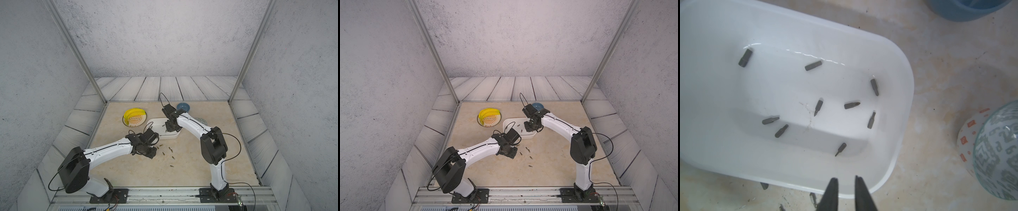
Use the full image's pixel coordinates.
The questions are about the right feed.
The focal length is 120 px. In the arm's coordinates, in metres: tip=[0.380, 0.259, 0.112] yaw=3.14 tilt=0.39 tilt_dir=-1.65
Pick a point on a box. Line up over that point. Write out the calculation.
Box: at (906, 78)
Going straight down, the gripper lands at: (845, 139)
Offset right in the image: about 0.063 m
Offset up in the image: about 0.080 m
Image right, in the arm's axes = (cos(yaw), sin(yaw)) = (cos(3.14), sin(3.14)) = (-1.000, 0.002)
Image up, in the arm's axes = (-sin(yaw), cos(yaw)) = (-0.002, -1.000)
Move = offset right * image right + offset up * image up = 0.063 * (-1.000, 0.002) + 0.080 * (-0.002, -1.000) = (-0.063, -0.080) m
Target = tip + move = (0.380, 0.259) + (-0.063, -0.080) = (0.317, 0.179) m
Length of the move = sqrt((-0.063)^2 + (-0.080)^2) = 0.102 m
Lined up to begin with (within 0.02 m)? 0.102 >= 0.02, so no
